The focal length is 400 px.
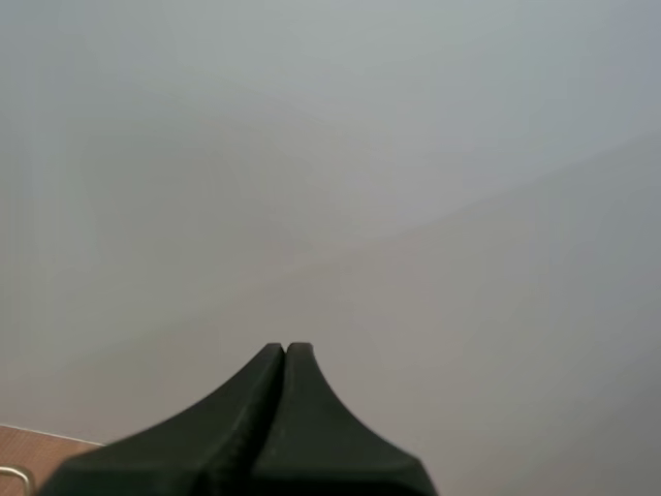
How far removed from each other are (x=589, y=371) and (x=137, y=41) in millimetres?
462

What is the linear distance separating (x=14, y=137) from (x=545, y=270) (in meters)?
0.437

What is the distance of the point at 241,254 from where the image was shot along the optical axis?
0.342 m

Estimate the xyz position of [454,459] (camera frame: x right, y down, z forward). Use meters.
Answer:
(0.134, 0.229, 0.439)

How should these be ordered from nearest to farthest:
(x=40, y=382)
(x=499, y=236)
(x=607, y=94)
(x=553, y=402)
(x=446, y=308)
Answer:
(x=607, y=94) < (x=499, y=236) < (x=446, y=308) < (x=553, y=402) < (x=40, y=382)

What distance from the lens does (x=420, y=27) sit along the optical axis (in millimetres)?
255

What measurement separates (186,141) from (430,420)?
35.2 centimetres

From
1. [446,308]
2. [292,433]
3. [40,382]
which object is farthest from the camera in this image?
[40,382]

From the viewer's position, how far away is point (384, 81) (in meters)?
0.271

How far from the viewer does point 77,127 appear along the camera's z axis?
30.3cm

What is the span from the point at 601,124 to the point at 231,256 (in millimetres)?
296

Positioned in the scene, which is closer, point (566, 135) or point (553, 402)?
point (566, 135)

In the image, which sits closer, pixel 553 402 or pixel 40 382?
pixel 553 402

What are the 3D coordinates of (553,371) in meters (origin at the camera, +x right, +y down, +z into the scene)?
(0.207, 0.112, 0.374)

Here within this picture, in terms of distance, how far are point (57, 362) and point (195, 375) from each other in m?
0.151

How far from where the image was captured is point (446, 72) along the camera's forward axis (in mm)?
266

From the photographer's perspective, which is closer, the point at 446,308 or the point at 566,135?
the point at 566,135

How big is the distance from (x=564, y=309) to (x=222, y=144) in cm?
31.5

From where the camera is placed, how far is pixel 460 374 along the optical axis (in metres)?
0.383

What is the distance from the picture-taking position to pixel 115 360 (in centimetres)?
41.1

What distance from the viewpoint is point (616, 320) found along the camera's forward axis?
34.5 cm

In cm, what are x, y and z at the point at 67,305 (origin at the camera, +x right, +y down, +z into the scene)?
(-25.7, 5.1, 38.3)

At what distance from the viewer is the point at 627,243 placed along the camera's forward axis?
12.33 inches
